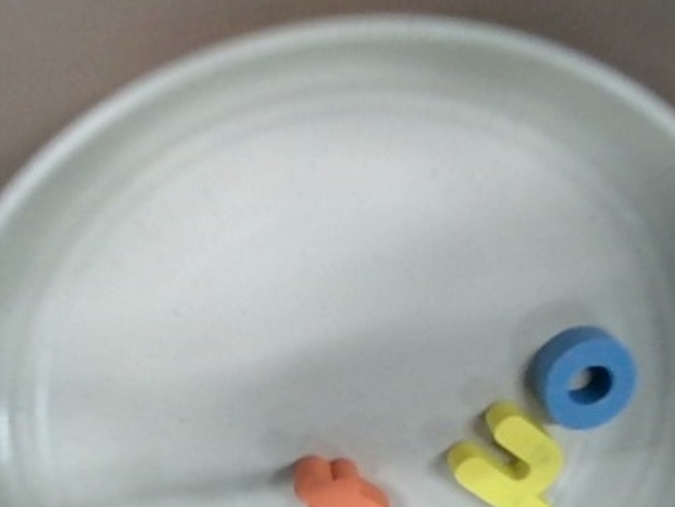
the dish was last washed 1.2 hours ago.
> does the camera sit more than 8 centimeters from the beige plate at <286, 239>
yes
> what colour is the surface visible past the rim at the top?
brownish grey
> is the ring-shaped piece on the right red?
no, the ring-shaped piece is blue.
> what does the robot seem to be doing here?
it seems to be picking up or placing small colourful pieces in a round dish.
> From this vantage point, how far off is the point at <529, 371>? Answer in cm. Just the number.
20.6
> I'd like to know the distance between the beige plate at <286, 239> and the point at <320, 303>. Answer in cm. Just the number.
1.8
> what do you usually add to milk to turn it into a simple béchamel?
a roux of butter and flour
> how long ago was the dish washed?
it was washed 1.2 hours ago.
